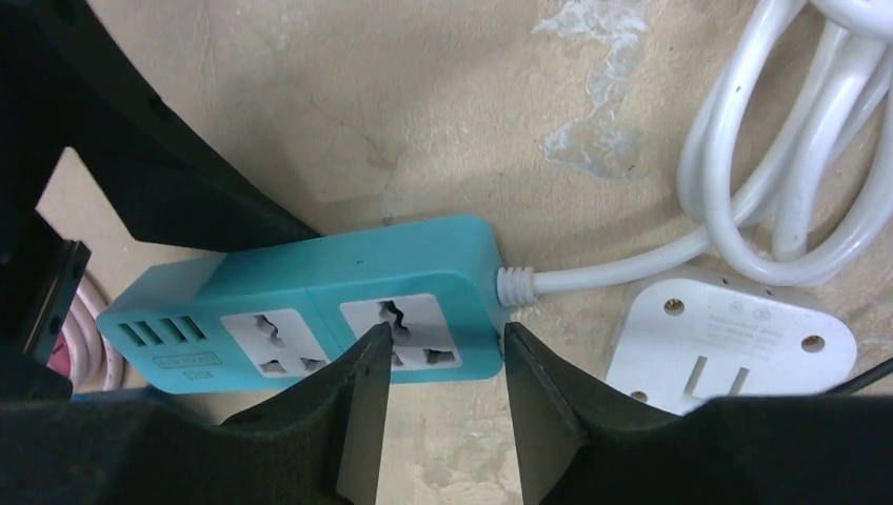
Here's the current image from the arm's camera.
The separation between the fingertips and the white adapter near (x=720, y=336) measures 85 mm.
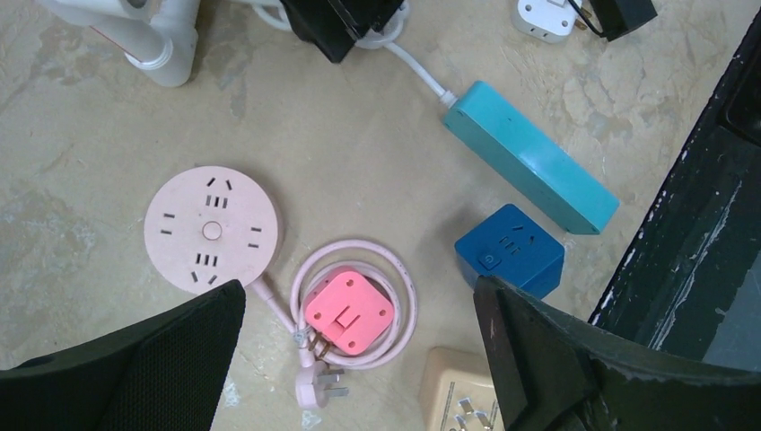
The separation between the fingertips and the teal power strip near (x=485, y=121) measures 193 mm.
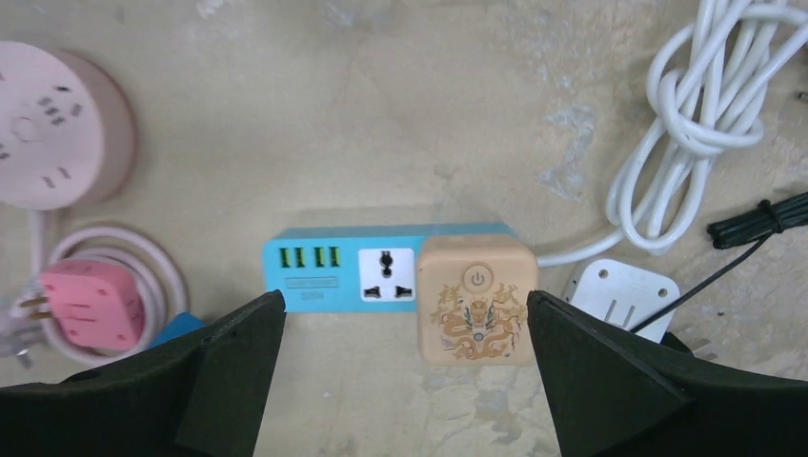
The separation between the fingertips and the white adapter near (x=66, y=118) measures 248 mm.
